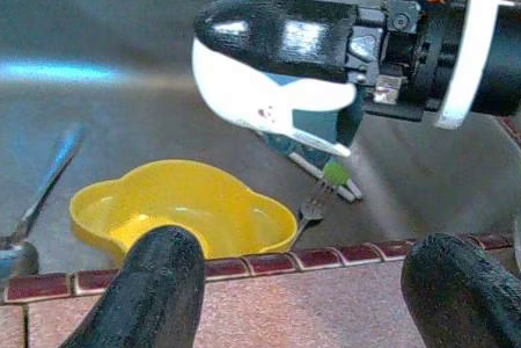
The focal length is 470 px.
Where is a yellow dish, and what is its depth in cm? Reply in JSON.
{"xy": [182, 205], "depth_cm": 31.9}
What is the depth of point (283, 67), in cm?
19.2
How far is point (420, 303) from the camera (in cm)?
10.0
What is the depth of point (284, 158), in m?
0.463
